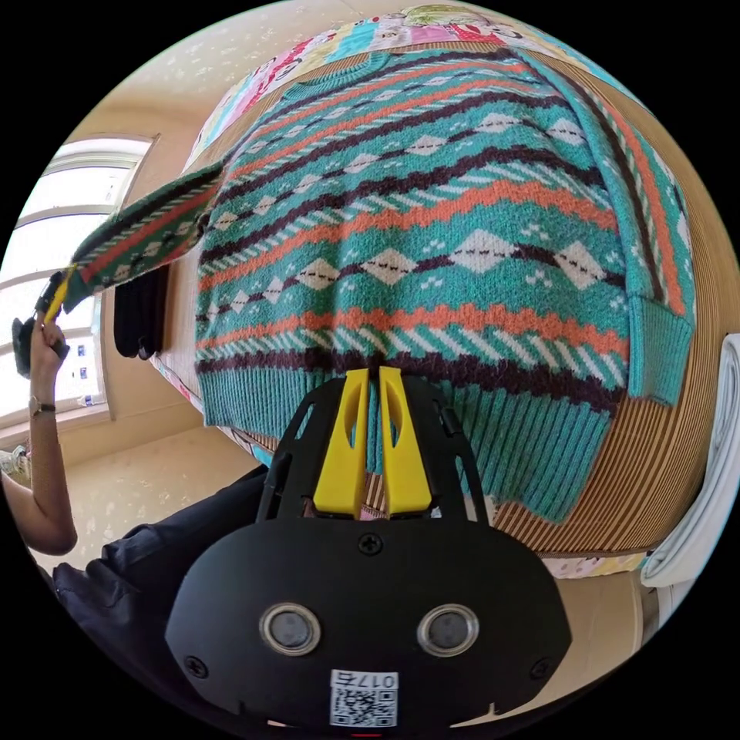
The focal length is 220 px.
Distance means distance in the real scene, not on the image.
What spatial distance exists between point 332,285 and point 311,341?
4.2 centimetres

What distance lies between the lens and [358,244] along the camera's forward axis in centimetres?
12.3

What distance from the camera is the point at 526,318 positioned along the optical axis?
0.306 ft

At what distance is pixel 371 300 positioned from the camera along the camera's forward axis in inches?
5.03

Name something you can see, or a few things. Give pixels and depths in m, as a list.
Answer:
- sweater (432, 231): 0.109 m

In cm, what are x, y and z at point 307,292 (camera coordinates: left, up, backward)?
(4.2, 6.1, -14.2)

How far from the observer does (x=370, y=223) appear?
0.117 meters

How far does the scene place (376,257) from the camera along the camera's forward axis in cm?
12.2

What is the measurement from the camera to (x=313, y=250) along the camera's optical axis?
136 mm

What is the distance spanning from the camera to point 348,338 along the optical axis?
0.449 ft

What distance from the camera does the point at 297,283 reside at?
5.69 inches

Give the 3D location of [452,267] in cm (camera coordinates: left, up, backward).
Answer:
(-4.9, 6.3, -10.8)

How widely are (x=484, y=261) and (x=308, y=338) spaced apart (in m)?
0.122
